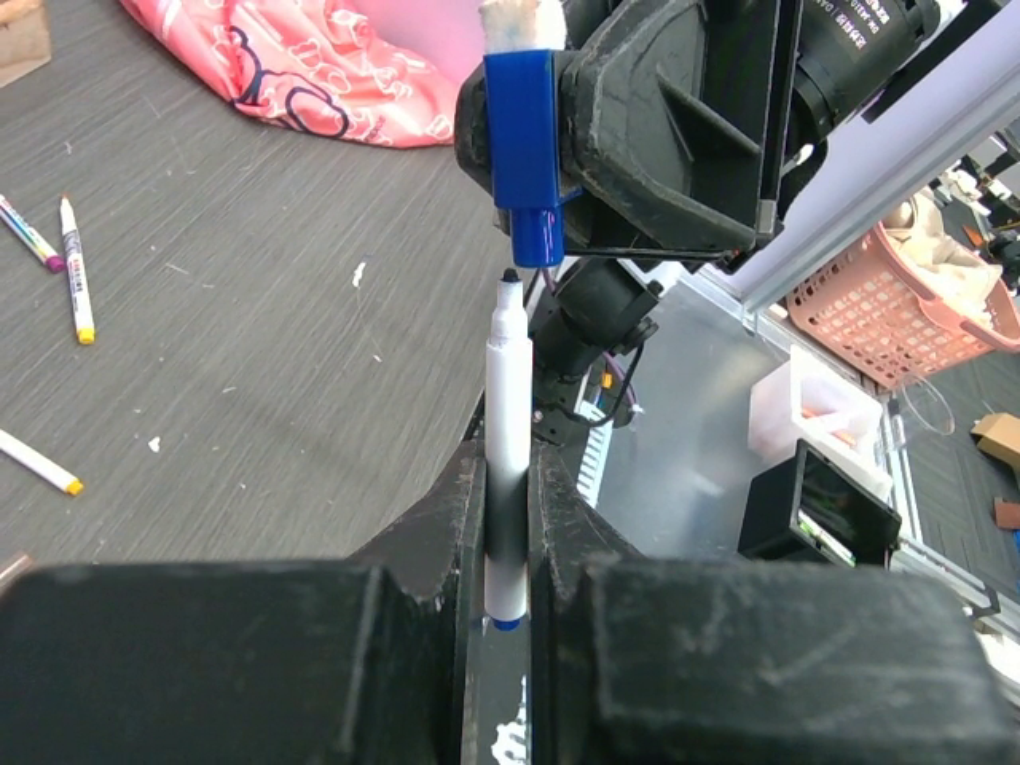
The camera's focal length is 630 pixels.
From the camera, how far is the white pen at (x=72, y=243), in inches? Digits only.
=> 17.7
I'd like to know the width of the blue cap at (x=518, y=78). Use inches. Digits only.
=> 0.4
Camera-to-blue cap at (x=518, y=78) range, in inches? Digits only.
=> 3.6
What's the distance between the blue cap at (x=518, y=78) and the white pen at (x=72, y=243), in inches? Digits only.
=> 19.1
